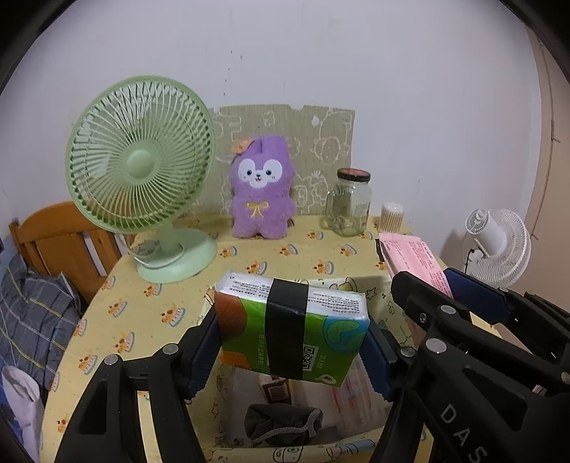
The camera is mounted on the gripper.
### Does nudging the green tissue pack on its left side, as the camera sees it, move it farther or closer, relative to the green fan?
Farther

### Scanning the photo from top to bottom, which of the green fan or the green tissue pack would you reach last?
The green tissue pack

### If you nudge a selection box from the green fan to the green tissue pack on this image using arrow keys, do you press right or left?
Right

